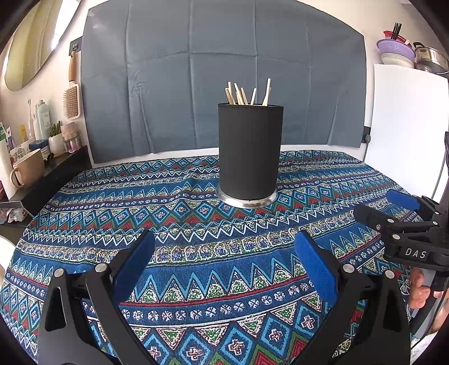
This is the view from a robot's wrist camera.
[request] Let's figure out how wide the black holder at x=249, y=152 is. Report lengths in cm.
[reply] 9.8 cm
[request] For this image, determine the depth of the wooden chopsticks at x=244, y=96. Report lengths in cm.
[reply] 29.3 cm
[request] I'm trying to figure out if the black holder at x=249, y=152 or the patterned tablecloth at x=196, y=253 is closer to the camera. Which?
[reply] the patterned tablecloth
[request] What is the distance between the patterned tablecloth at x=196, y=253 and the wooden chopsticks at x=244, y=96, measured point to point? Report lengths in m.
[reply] 0.273 m
